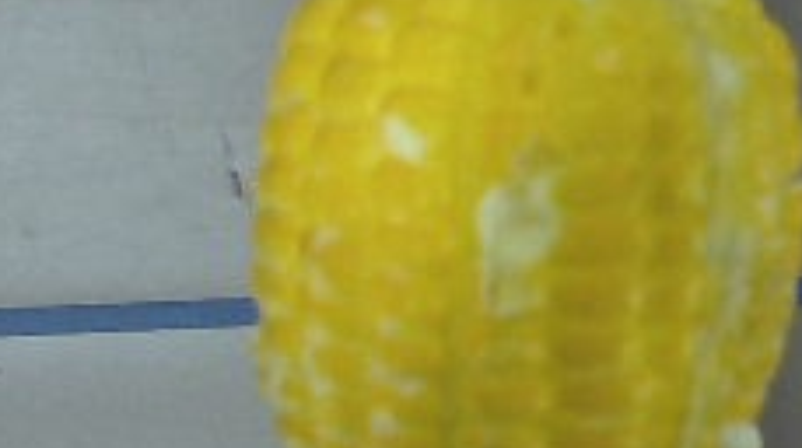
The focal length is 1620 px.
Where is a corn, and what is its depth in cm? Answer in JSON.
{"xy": [537, 204], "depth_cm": 14.0}
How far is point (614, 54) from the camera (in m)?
0.145
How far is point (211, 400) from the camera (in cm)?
54.6
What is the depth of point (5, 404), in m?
0.543
